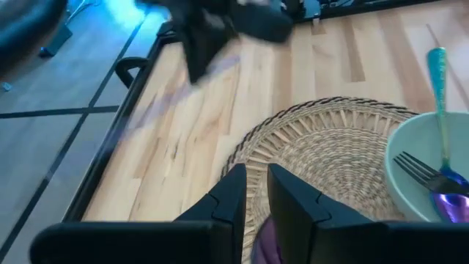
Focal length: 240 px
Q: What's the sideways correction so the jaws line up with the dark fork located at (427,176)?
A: right: 21.7 cm
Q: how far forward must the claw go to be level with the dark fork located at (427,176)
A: 15.0 cm
